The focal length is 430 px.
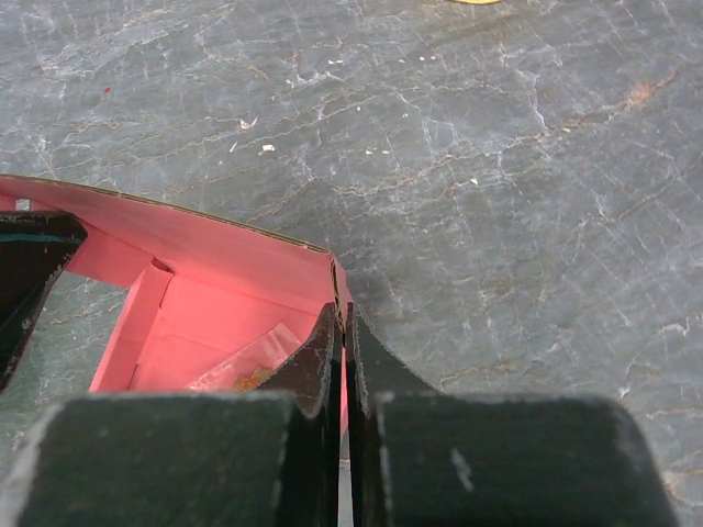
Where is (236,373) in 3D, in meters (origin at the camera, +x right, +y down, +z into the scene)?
(-0.062, 0.060, 0.234)

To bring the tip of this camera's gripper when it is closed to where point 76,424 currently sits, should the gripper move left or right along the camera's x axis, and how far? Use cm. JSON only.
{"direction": "left", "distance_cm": 1.9}

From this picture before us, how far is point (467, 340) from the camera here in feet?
0.745

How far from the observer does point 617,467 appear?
0.031 m

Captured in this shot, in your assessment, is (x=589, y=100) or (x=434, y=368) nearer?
(x=434, y=368)

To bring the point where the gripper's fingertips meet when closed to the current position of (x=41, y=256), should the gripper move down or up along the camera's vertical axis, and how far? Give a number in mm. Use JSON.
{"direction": "up", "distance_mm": 21}

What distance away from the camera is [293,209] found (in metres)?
0.260

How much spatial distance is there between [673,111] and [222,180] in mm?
277

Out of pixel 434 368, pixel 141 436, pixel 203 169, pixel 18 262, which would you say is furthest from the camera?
pixel 203 169

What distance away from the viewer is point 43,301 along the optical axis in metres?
0.160

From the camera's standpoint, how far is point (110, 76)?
30.4cm

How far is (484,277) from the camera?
9.29 inches

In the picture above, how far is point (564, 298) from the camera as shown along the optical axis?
0.750ft

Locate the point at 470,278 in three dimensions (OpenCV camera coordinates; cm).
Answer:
(6.7, 0.8, 23.7)

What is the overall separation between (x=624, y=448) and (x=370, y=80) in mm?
284

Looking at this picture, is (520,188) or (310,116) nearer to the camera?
(520,188)

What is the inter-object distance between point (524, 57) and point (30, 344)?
13.88 inches

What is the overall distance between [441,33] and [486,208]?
130mm

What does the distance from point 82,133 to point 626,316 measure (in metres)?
0.356

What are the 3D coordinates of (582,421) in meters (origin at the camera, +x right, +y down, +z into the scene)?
(0.018, 0.012, 0.033)

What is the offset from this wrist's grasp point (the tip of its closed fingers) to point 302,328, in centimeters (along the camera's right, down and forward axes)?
(-2.3, 1.7, 8.5)

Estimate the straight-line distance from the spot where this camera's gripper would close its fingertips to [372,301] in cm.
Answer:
9.0

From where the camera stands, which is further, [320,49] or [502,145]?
[320,49]

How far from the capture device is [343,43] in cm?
29.2

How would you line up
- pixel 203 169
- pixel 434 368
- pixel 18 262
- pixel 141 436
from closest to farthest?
1. pixel 141 436
2. pixel 18 262
3. pixel 434 368
4. pixel 203 169

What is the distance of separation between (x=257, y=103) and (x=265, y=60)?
0.035 m

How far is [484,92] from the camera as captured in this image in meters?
0.270
